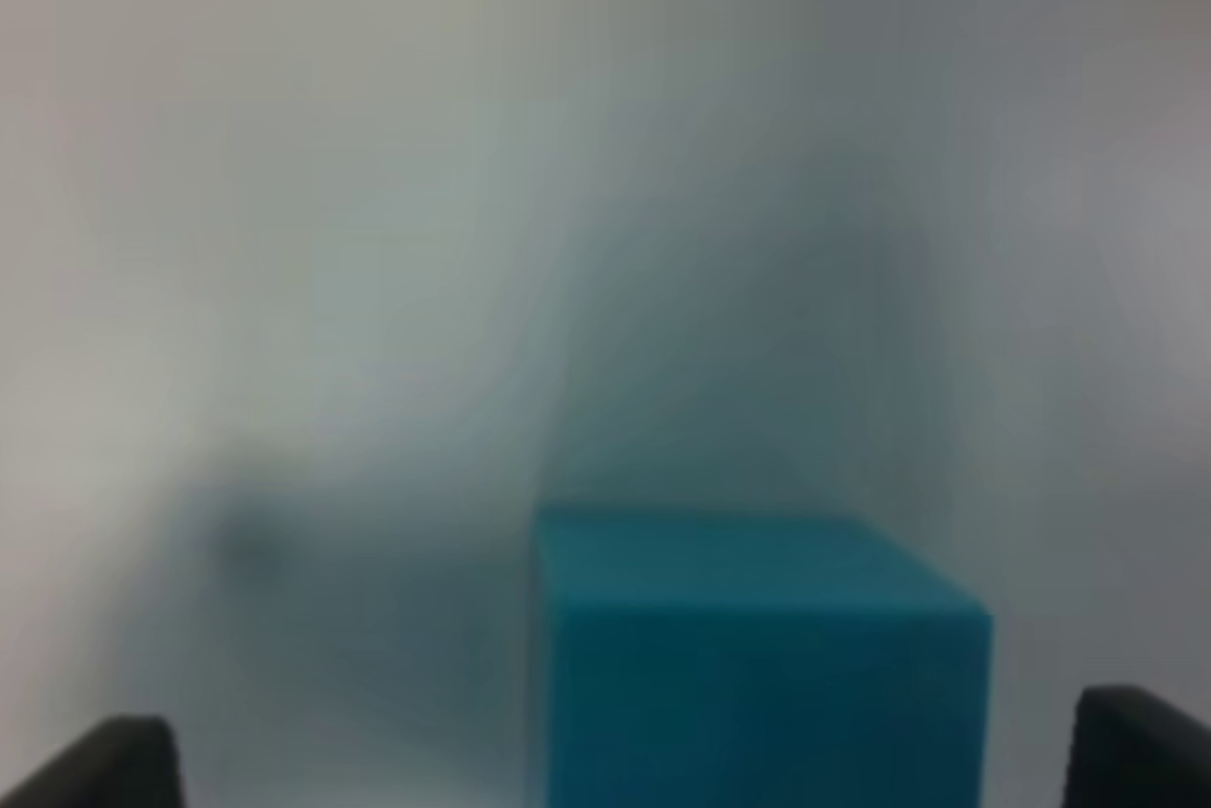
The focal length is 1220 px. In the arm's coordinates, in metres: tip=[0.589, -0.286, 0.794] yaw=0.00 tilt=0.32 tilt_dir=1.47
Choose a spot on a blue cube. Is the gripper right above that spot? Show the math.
Blue cube: pixel (758, 714)
Spot straight below the gripper: (598, 761)
Offset right in the image ≈ 0.014 m
Offset up in the image ≈ 0.007 m
Image right, in the arm's axes = (cos(yaw), sin(yaw)) = (cos(0.00), sin(0.00)) = (1.000, 0.000)
Image up, in the arm's axes = (-sin(yaw), cos(yaw)) = (0.000, 1.000)
Move = offset right · image right + offset up · image up = 0.014 · (1.000, 0.000) + 0.007 · (0.000, 1.000) = (0.014, 0.007) m
New position = tip + move = (0.589, -0.286) + (0.014, 0.007) = (0.603, -0.279) m
Distance to move = √(0.014² + 0.007²) = 0.016 m
Lined up (within 0.02 m)? 0.016 < 0.02, so yes
